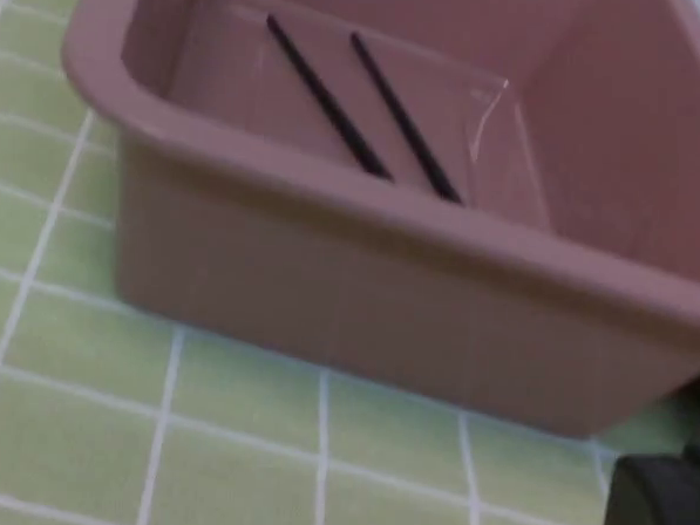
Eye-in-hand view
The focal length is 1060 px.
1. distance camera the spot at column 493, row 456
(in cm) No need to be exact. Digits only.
33
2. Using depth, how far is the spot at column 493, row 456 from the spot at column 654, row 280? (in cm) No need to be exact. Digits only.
9
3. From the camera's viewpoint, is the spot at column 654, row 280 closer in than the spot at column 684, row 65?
Yep
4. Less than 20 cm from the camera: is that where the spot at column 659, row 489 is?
Yep
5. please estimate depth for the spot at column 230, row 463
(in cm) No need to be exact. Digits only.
29
